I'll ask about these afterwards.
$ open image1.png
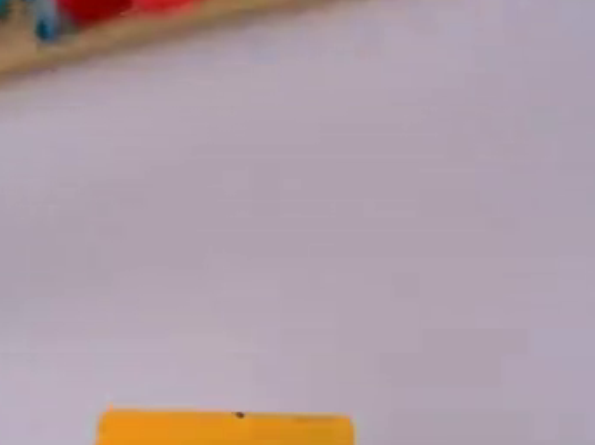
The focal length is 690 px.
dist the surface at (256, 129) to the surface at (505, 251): 12.1 cm.
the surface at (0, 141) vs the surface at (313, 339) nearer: The surface at (313, 339).
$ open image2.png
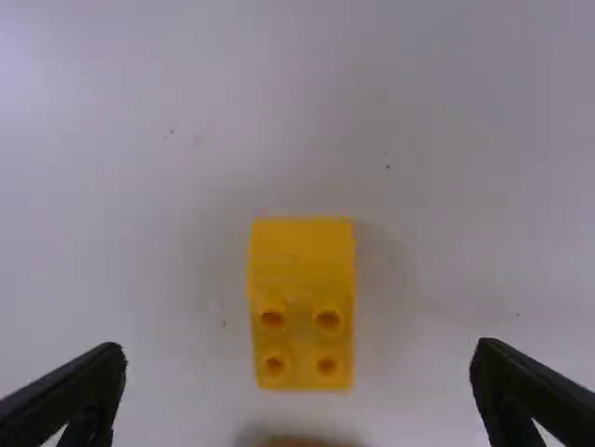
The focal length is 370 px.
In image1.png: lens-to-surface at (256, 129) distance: 31.8 cm.
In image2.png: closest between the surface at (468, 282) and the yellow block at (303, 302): The yellow block at (303, 302).
